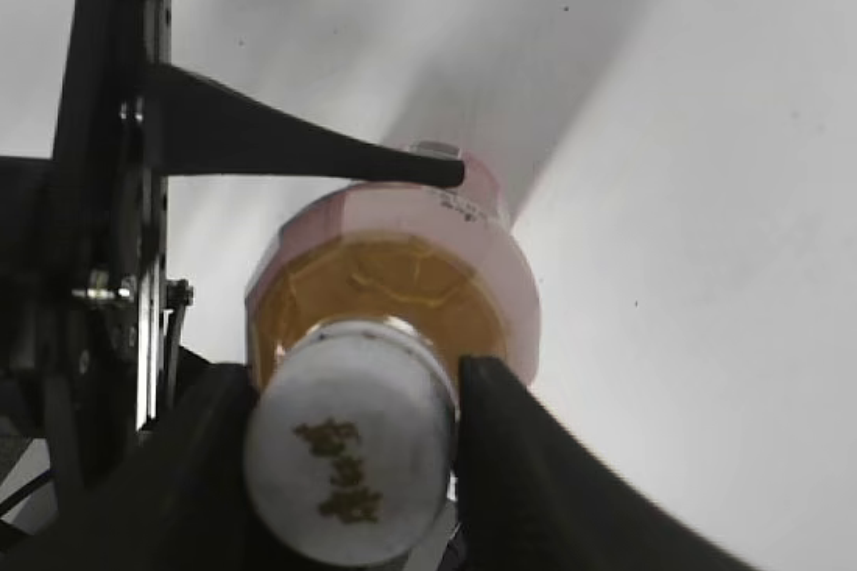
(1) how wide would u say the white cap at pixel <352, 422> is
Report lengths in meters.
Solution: That'd be about 0.03 m.
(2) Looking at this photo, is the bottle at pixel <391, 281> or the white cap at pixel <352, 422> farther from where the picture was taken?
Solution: That would be the bottle.
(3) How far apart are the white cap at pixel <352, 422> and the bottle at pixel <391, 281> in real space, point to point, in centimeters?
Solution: Looks like 4 cm.
